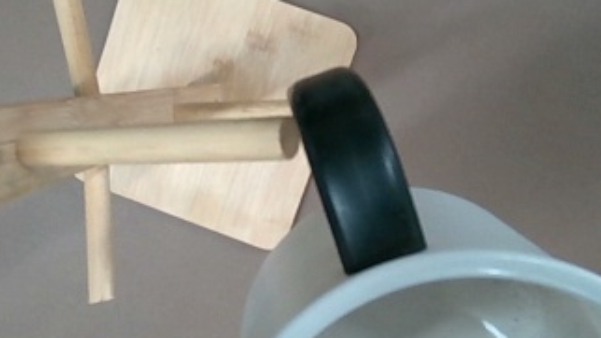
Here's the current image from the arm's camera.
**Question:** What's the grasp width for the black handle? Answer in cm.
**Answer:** 1.5 cm.

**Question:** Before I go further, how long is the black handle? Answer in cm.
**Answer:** 3.7 cm.

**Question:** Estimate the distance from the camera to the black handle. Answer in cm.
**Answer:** 13.0 cm.

